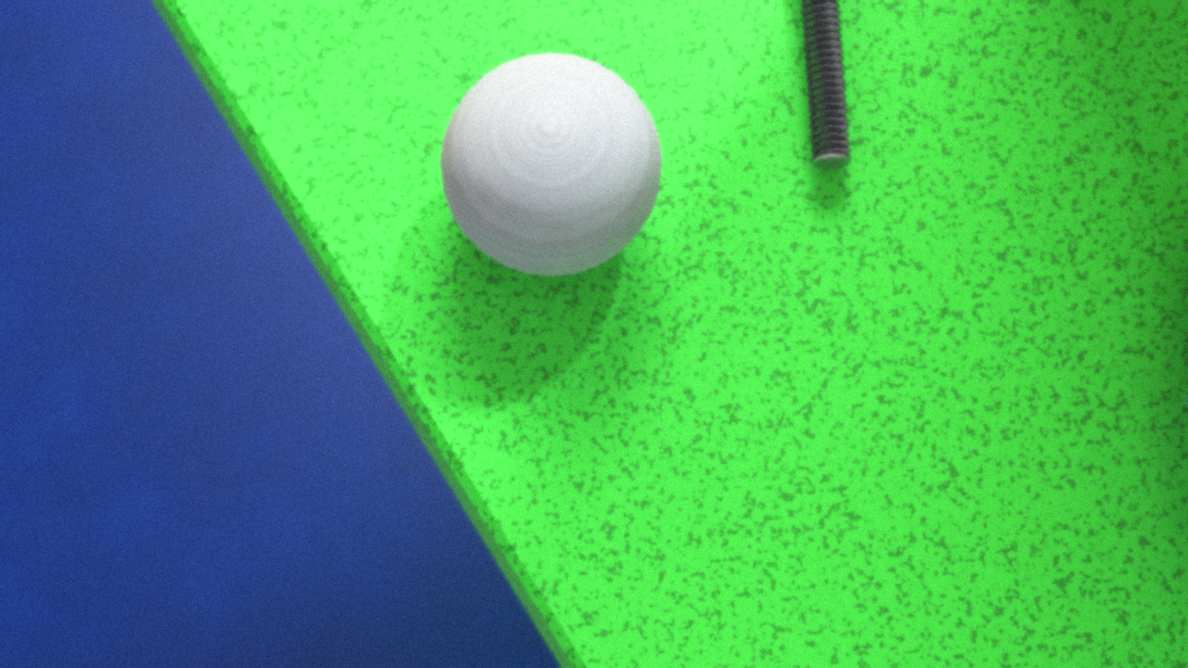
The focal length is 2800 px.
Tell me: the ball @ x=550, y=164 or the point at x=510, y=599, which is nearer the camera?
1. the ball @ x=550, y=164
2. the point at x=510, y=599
1
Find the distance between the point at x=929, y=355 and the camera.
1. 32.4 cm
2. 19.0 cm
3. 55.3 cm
3
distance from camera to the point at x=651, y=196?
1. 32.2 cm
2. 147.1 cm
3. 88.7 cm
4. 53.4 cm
4
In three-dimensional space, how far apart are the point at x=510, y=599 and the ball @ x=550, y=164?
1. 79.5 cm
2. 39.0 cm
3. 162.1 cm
1
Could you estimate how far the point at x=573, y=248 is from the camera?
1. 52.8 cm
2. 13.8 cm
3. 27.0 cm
1
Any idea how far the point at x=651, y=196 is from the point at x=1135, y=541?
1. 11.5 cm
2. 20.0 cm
1
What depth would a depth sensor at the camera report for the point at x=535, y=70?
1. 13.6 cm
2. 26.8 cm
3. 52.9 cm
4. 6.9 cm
3
